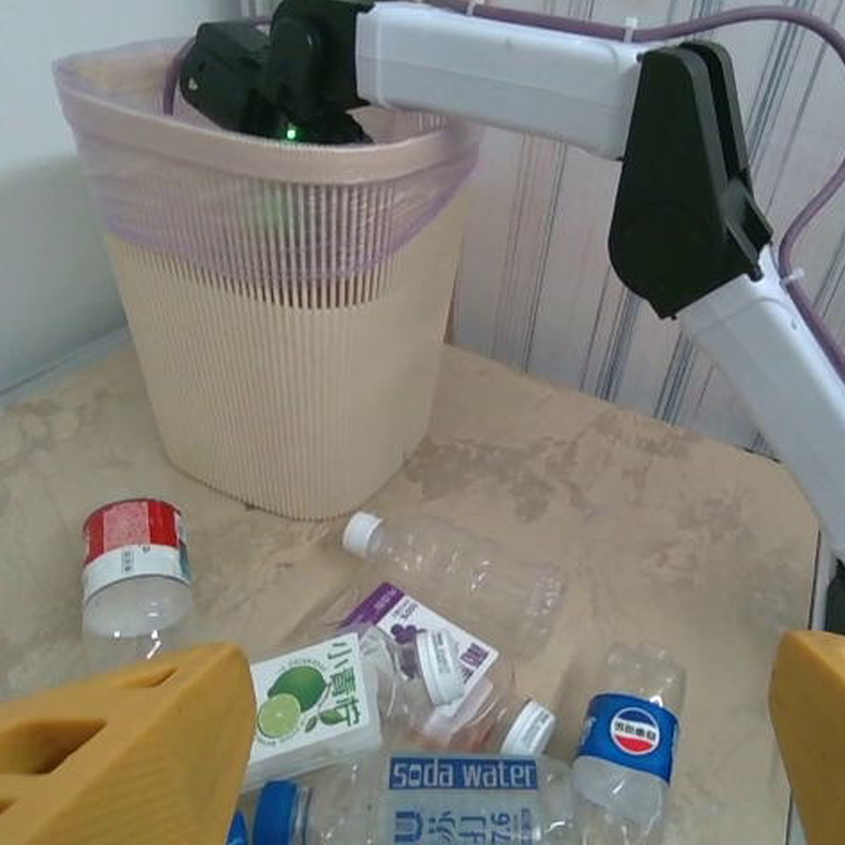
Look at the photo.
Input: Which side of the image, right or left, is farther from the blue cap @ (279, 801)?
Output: right
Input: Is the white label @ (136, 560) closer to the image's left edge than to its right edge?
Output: yes
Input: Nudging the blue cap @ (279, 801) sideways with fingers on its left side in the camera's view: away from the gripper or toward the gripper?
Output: toward the gripper
